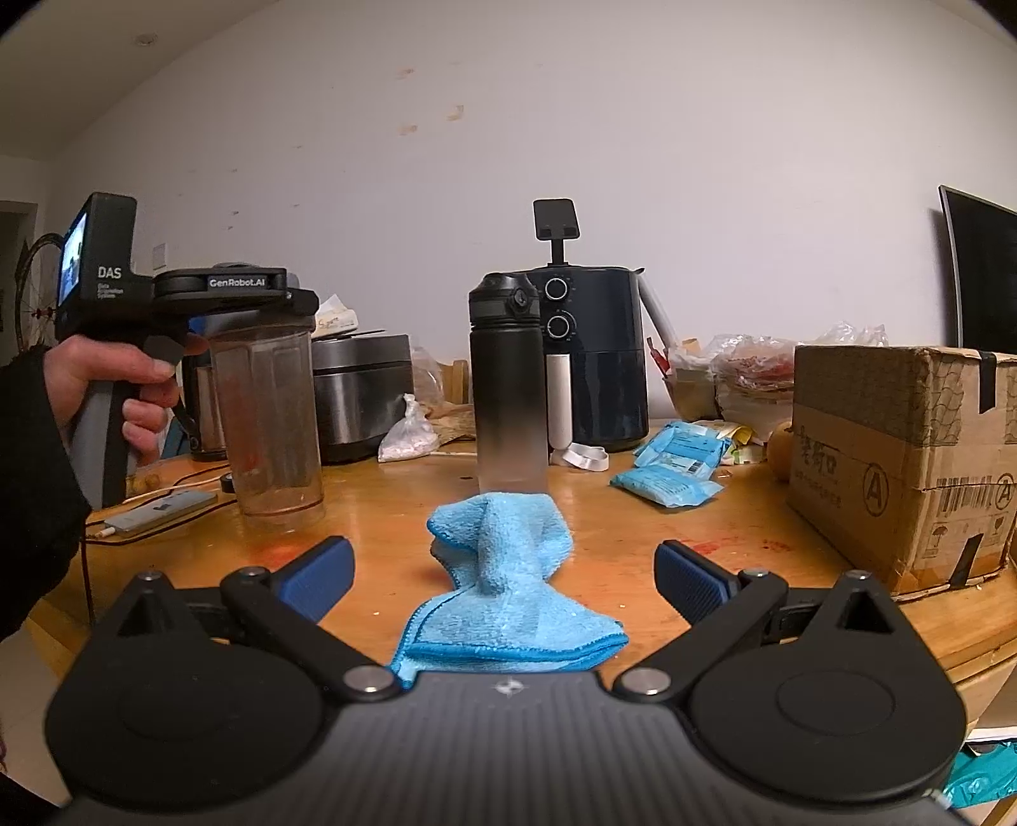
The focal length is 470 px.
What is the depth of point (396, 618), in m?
0.291
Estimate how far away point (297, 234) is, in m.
1.196
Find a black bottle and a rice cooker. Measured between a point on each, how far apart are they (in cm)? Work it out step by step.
Black bottle: pixel (508, 380), depth ≈ 45.0 cm
Rice cooker: pixel (361, 387), depth ≈ 73.5 cm
Offset in the image plane ≈ 23.4 cm
Depth offset = 73.5 − 45.0 = 28.5 cm
Total distance = √(offset in the image plane² + depth offset²) = √(23.4² + 28.5²) = 36.9 cm
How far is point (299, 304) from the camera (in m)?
0.302
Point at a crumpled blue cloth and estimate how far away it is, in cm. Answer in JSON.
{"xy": [508, 610], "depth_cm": 21.6}
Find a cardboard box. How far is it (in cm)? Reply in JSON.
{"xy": [902, 458], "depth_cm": 22.3}
